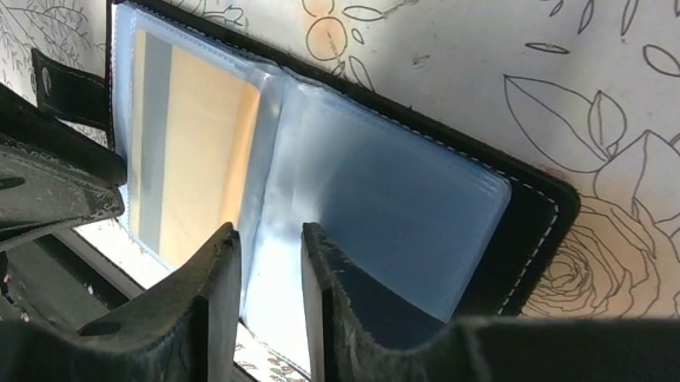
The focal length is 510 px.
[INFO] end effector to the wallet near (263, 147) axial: 0.02 m.
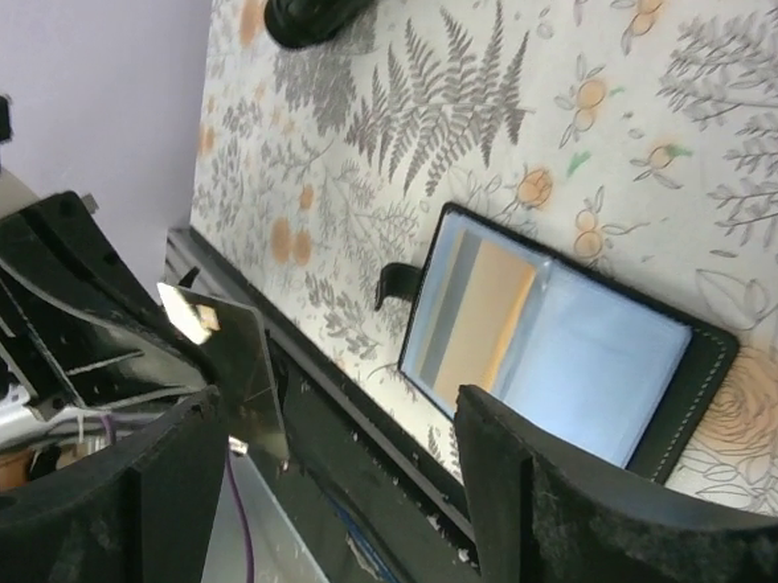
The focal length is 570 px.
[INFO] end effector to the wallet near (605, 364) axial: 0.05 m.
